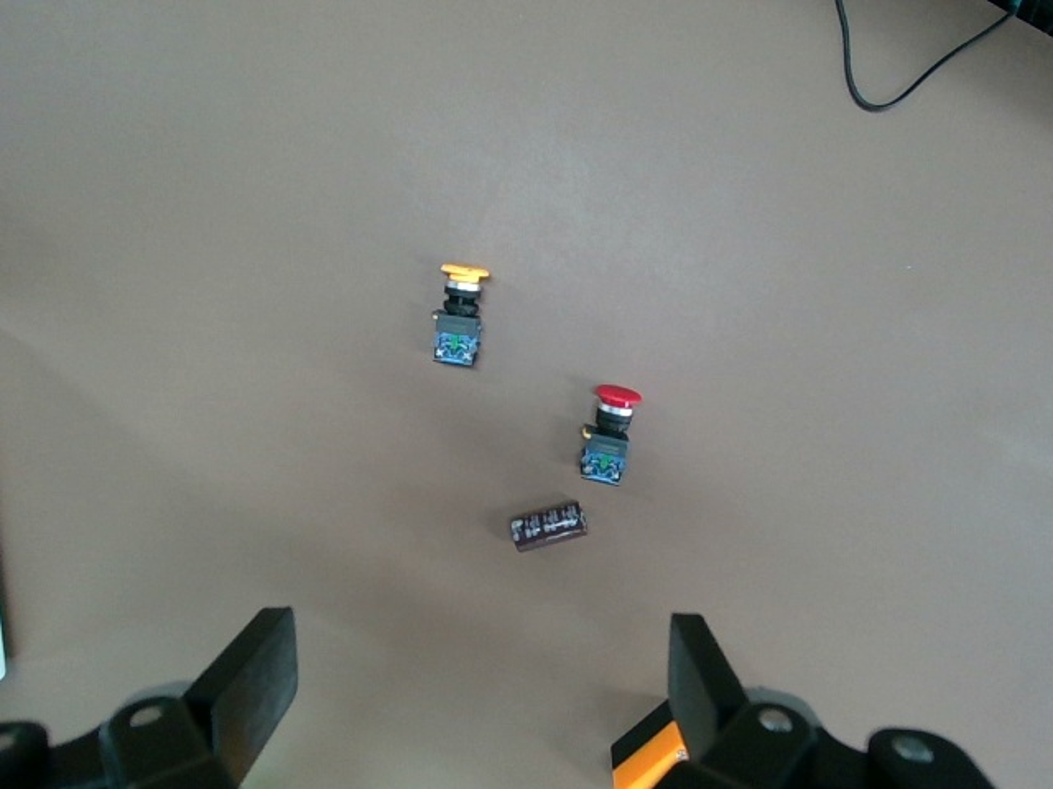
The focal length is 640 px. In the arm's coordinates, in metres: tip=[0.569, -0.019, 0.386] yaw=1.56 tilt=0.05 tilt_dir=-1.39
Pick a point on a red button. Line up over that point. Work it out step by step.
Red button: pixel (611, 431)
Where the gripper would land: (535, 410)
Gap right in the image ~ 0.062 m
Gap up in the image ~ -0.014 m
Image right, in the arm's axes = (cos(yaw), sin(yaw)) = (cos(1.56), sin(1.56)) = (0.011, 1.000)
Image up, in the arm's axes = (-sin(yaw), cos(yaw)) = (-1.000, 0.011)
Move = gap right * image right + gap up * image up = 0.062 * (0.011, 1.000) + (-0.014) * (-1.000, 0.011) = (0.015, 0.062) m
Goal = tip + move = (0.569, -0.019) + (0.015, 0.062) = (0.584, 0.043) m
Length of the move = sqrt(0.015**2 + 0.062**2) = 0.064 m
Already lined up (within 0.02 m)? 0.064 >= 0.02, so no
